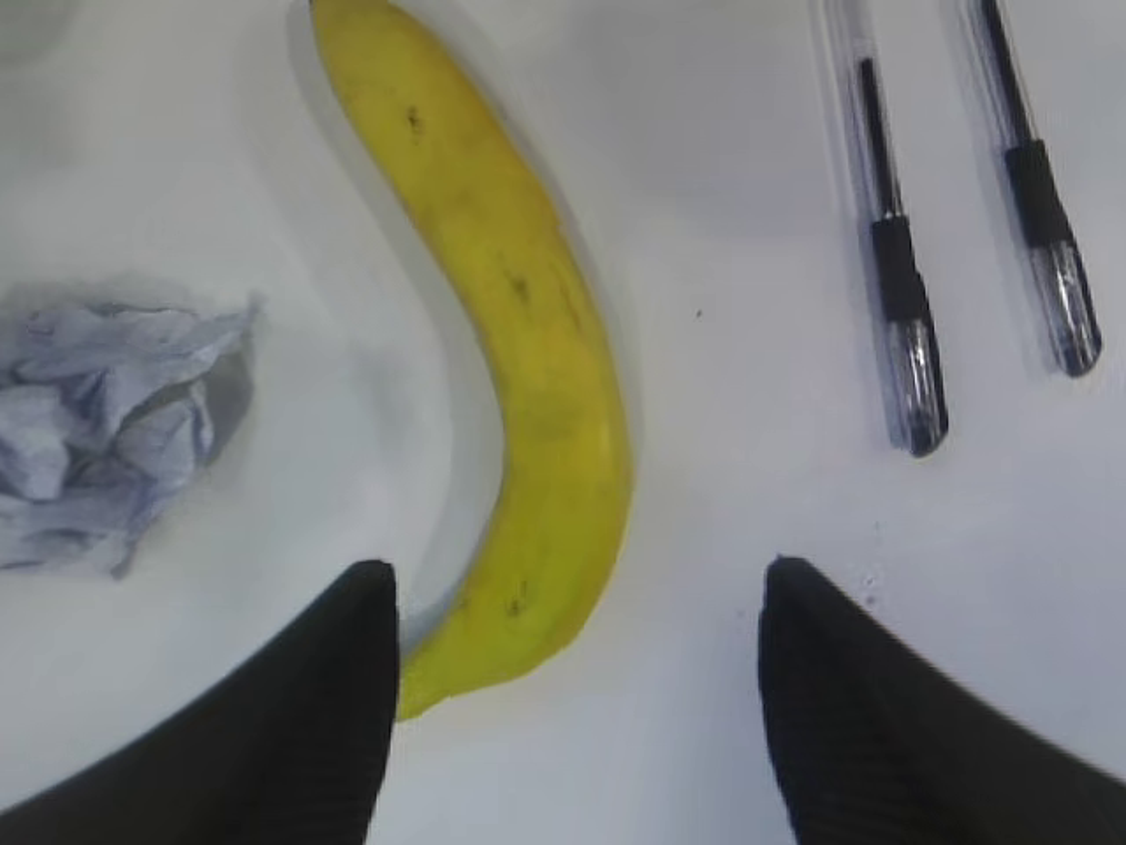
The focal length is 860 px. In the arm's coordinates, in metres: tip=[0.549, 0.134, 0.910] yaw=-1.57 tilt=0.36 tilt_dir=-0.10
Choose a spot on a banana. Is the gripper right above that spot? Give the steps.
Banana: pixel (528, 337)
Spot straight below the gripper: (561, 516)
Offset right in the image ≈ -0.008 m
Offset up in the image ≈ 0.044 m
Image right, in the arm's axes = (cos(yaw), sin(yaw)) = (cos(-1.57), sin(-1.57)) = (0.001, -1.000)
Image up, in the arm's axes = (-sin(yaw), cos(yaw)) = (1.000, 0.001)
Move = offset right × image right + offset up × image up = -0.008 × (0.001, -1.000) + 0.044 × (1.000, 0.001) = (0.044, 0.008) m
New position = tip + move = (0.549, 0.134) + (0.044, 0.008) = (0.593, 0.142) m
Length of the move = √(0.044² + 0.008²) = 0.045 m
Lined up (within 0.02 m)? 0.045 ≥ 0.02, so no
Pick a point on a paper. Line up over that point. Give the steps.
Paper: pixel (106, 423)
Spot straight below the gripper: (561, 516)
Offset right in the image ≈ -0.111 m
Offset up in the image ≈ 0.023 m
Image right, in the arm's axes = (cos(yaw), sin(yaw)) = (cos(-1.57), sin(-1.57)) = (0.001, -1.000)
Image up, in the arm's axes = (-sin(yaw), cos(yaw)) = (1.000, 0.001)
Move = offset right × image right + offset up × image up = -0.111 × (0.001, -1.000) + 0.023 × (1.000, 0.001) = (0.023, 0.111) m
New position = tip + move = (0.549, 0.134) + (0.023, 0.111) = (0.572, 0.245) m
Length of the move = √(0.023² + 0.111²) = 0.113 m
Lined up before moving (within 0.02 m)? 0.113 ≥ 0.02, so no
